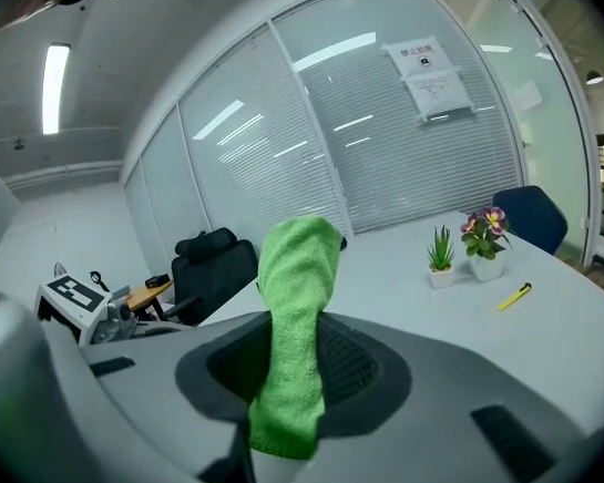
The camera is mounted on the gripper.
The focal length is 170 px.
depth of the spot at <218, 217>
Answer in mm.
Roughly 1245 millimeters
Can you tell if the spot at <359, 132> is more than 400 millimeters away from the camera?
Yes
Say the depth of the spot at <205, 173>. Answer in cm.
Roughly 115.7 centimeters
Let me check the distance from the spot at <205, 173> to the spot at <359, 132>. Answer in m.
Roughly 1.157 meters
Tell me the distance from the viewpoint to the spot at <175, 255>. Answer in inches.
Roughly 67.0 inches
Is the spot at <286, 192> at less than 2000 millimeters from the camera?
Yes
